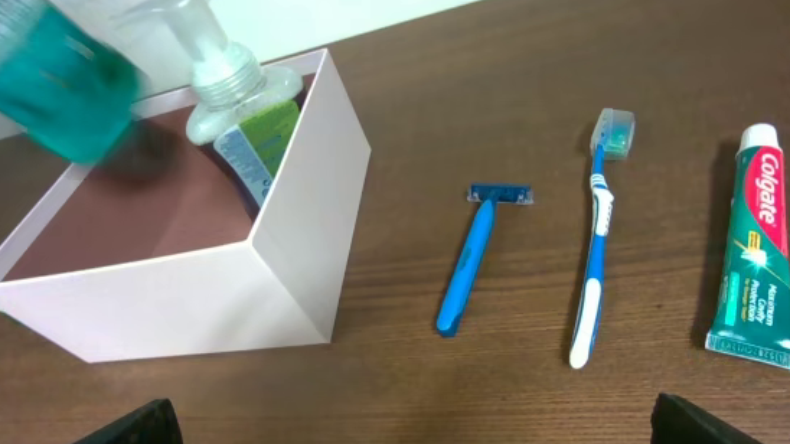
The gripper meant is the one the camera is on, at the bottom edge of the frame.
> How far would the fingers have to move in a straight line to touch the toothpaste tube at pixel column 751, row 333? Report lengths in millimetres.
186 millimetres
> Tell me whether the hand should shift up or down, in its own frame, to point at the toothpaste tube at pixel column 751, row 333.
down
